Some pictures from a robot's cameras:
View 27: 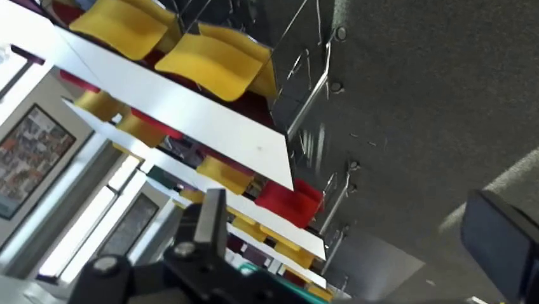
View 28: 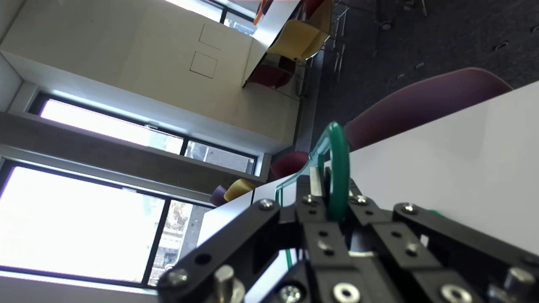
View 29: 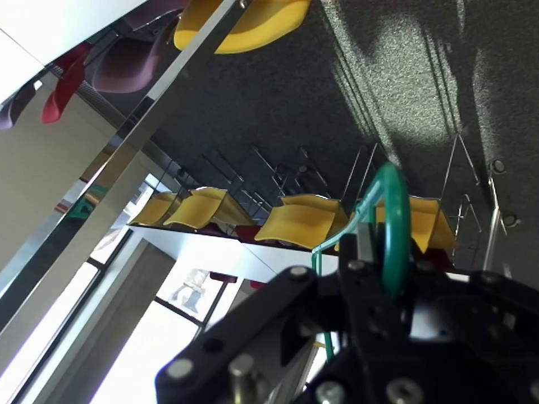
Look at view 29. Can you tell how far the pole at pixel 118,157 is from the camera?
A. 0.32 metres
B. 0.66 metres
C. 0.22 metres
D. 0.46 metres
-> D
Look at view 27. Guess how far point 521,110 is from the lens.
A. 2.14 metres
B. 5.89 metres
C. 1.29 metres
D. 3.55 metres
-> A
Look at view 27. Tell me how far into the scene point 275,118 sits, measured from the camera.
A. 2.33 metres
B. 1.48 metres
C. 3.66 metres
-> C
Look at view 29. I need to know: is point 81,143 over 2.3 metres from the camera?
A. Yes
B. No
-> A
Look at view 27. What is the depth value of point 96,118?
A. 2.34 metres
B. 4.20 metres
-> B
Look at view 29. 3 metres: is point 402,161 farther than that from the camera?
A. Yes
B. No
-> B
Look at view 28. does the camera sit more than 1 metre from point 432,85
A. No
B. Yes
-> A
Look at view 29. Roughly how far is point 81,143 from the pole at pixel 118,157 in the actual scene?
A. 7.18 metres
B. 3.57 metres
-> B
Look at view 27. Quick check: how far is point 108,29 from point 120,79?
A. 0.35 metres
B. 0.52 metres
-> B
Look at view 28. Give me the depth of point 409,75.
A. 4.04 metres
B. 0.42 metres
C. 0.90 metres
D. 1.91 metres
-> D
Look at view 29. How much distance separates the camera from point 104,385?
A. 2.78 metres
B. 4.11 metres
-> B
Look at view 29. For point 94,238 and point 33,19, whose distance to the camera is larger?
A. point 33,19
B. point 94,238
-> B
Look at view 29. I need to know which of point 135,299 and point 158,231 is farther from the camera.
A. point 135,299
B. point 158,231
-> A
